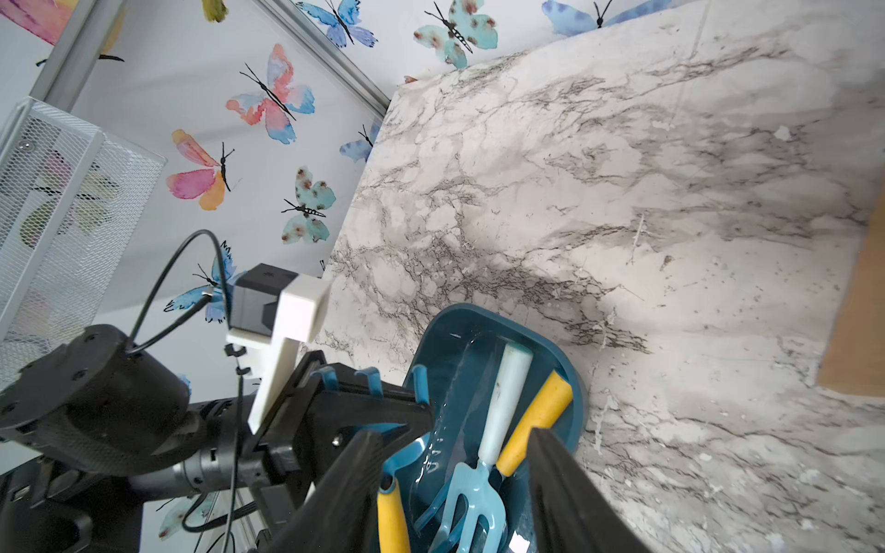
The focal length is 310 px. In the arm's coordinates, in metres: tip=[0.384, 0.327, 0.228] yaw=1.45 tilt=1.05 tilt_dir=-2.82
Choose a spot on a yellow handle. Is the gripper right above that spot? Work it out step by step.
Yellow handle: pixel (551, 400)
Where the gripper would land: (609, 439)
Error right in the picture ≈ -0.032 m
Error up in the picture ≈ 0.027 m
Picture right, in the arm's axes = (cos(yaw), sin(yaw)) = (cos(1.45), sin(1.45)) = (0.121, 0.993)
Picture up, in the arm's axes = (-sin(yaw), cos(yaw)) = (-0.993, 0.121)
Move = error right × picture right + error up × picture up = -0.032 × (0.121, 0.993) + 0.027 × (-0.993, 0.121) = (-0.031, -0.029) m
Target = tip + move = (0.384, 0.327) + (-0.031, -0.029) = (0.353, 0.298) m
Distance to move = √((-0.031)² + (-0.029)²) = 0.042 m
Lined up (within 0.02 m)? 0.042 ≥ 0.02, so no
